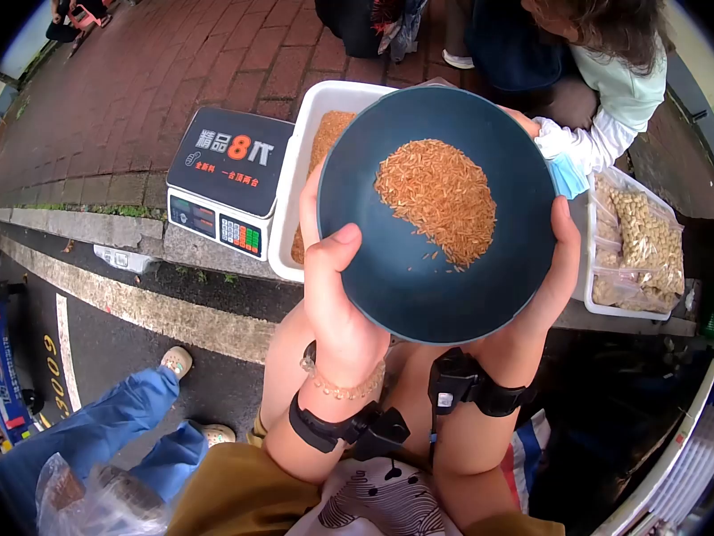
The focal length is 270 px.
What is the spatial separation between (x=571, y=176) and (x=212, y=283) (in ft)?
3.260

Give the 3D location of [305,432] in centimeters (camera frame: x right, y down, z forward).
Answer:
(-4.2, 13.2, 18.9)

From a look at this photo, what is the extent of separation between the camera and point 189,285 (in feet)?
2.698

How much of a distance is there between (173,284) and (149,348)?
0.300 m

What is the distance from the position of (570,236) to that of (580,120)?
451 millimetres

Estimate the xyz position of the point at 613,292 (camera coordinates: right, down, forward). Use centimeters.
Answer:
(66.1, 5.5, 46.9)

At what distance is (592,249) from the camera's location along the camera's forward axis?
1.575 ft

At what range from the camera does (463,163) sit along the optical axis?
192 millimetres

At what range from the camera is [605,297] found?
19.00 inches

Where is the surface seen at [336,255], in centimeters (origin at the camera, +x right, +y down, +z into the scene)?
(-1.0, -0.6, 12.9)

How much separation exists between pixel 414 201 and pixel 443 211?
24 millimetres

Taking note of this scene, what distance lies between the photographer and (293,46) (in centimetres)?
65.5

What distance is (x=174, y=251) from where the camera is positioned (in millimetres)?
675

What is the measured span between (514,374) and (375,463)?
242mm

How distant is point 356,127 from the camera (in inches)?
5.62

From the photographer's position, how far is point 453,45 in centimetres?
57.0

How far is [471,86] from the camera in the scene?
636 millimetres

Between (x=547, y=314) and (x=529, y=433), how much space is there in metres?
0.801
